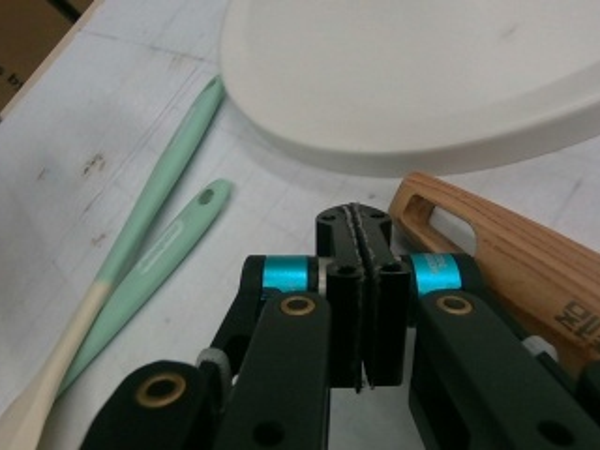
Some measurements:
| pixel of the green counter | not in this picture |
